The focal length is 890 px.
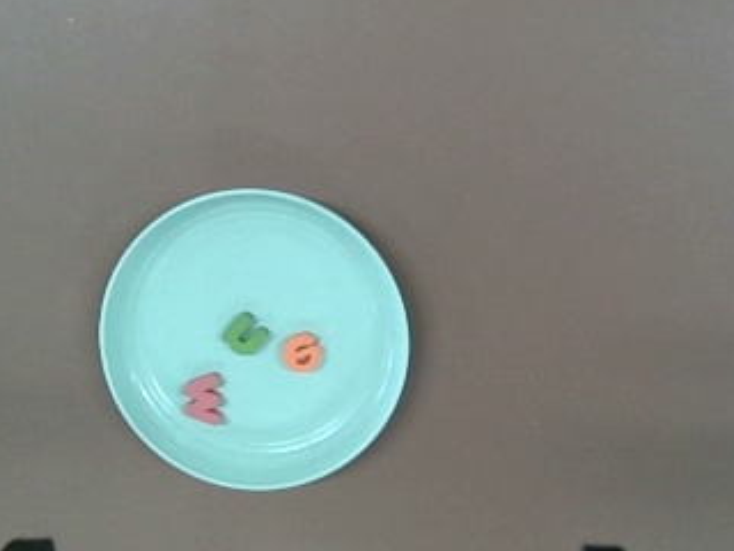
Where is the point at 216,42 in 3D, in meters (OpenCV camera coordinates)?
(-0.095, -0.148, 0.559)

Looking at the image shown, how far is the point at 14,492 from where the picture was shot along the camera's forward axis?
0.630 metres

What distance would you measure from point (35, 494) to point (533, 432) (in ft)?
1.142

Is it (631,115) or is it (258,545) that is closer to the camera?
(631,115)

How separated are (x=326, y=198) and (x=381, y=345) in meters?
0.102

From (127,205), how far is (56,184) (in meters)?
0.049

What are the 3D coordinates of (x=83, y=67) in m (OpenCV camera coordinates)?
(-0.182, -0.134, 0.568)

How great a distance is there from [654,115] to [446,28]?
0.142 m

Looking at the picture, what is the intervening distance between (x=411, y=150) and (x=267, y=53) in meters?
0.110

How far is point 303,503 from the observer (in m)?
0.618

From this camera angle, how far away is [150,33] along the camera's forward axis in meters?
0.561

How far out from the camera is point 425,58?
55.3 cm

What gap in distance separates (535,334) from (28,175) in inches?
13.73

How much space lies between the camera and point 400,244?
57.7cm

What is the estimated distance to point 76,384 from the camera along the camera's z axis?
611 millimetres

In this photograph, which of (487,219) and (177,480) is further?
(177,480)

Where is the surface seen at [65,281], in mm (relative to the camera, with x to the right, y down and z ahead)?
(-201, 3, 597)

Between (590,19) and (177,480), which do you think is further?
(177,480)

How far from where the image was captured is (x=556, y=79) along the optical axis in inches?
21.68

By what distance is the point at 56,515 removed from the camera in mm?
631

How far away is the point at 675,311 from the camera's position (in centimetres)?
57.5
